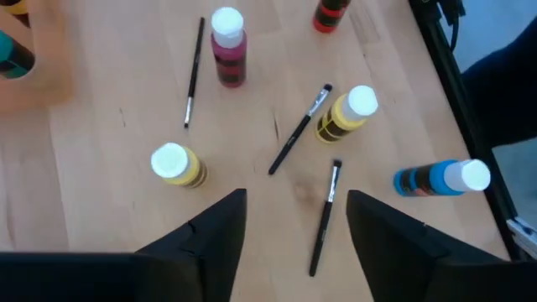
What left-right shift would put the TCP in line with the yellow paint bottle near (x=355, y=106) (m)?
0.060 m right

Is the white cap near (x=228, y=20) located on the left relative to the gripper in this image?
Yes

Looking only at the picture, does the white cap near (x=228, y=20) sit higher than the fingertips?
Yes

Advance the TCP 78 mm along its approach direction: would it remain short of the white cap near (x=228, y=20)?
Yes

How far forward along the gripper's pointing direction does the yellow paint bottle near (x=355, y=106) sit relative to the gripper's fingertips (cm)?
13.2 cm

